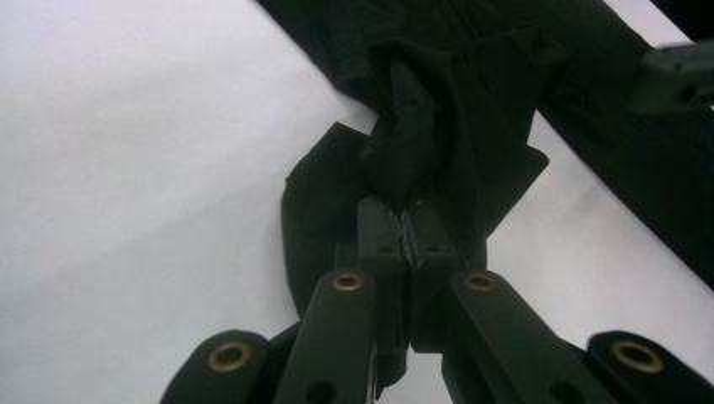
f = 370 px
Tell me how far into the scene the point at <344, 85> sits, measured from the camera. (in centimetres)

19.4 centimetres

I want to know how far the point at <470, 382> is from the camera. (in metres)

0.065 metres

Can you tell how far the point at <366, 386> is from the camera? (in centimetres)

4.9 centimetres

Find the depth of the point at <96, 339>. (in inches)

4.5 inches

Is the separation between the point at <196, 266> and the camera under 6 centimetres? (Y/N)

N

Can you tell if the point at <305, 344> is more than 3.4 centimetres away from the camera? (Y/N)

Y

